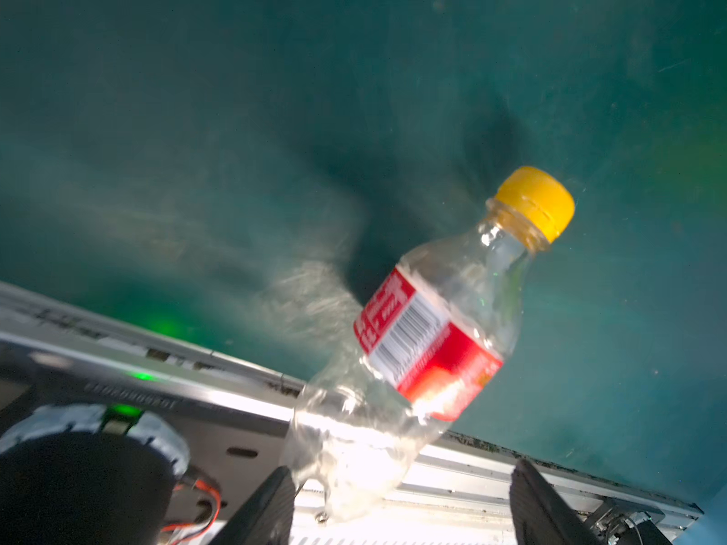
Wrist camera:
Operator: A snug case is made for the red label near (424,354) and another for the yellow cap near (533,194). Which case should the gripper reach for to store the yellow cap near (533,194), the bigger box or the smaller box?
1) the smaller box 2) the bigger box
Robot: 1
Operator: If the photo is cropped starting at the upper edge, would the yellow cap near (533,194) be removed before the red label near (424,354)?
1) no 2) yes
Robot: 2
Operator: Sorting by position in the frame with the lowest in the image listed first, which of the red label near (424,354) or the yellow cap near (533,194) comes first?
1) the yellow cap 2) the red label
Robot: 2
